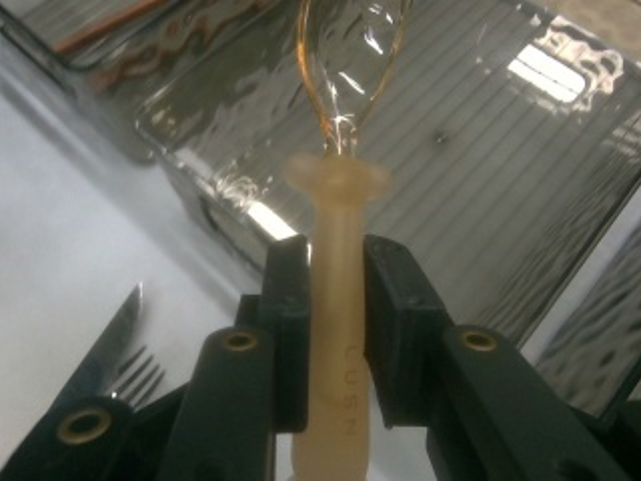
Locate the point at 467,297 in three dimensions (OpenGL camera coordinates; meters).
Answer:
(0.073, -0.028, -0.220)

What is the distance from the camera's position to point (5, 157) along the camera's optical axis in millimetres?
235

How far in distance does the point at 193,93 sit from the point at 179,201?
70mm

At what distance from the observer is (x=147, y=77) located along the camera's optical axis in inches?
7.48

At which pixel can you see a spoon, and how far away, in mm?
[333, 331], 79 mm

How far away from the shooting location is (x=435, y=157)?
0.808 feet

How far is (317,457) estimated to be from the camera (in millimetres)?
75

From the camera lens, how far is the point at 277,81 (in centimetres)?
24.4

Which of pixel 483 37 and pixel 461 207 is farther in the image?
pixel 483 37

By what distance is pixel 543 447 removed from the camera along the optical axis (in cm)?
4.9

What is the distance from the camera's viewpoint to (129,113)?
0.198 m

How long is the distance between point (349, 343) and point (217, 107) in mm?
154

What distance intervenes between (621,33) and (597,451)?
31.0 cm

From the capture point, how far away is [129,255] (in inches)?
8.64

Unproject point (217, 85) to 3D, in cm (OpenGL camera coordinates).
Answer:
(-4.6, 6.9, -19.2)

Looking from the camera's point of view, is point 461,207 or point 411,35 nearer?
point 461,207

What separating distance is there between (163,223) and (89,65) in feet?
0.281

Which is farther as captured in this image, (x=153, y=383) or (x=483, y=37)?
(x=483, y=37)
